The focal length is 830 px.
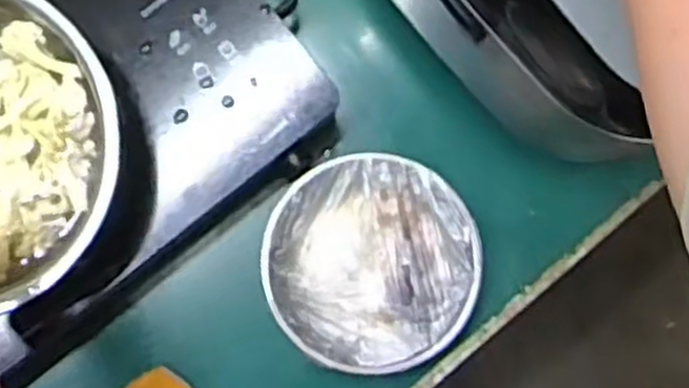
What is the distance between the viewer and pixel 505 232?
714 mm

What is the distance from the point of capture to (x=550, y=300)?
1.480 meters

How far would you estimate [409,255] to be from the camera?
2.224ft

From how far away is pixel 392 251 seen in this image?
0.678 metres

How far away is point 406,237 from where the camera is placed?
67.7 cm

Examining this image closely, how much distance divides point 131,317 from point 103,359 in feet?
0.147

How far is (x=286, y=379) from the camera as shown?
70.4 cm

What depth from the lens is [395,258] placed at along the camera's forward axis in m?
0.677

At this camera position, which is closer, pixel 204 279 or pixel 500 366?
pixel 204 279

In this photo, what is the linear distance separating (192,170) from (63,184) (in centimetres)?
10.5

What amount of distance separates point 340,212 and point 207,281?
0.421 feet

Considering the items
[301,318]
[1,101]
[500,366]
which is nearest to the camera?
[1,101]

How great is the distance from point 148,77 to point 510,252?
336 millimetres

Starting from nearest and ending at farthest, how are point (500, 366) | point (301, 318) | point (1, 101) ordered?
point (1, 101), point (301, 318), point (500, 366)

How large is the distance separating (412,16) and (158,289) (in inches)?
12.23

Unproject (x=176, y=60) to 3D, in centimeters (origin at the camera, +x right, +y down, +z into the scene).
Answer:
(-13.0, -10.4, 63.6)

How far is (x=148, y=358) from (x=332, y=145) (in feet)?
0.794

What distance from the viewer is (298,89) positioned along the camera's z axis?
64.2 cm

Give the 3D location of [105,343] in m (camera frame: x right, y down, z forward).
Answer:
(-0.203, 0.127, 0.699)

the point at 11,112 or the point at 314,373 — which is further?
the point at 314,373

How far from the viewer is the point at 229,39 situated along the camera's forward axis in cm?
64.1

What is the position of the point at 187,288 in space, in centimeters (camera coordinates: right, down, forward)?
(-13.3, 8.1, 69.8)

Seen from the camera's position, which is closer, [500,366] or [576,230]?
[576,230]
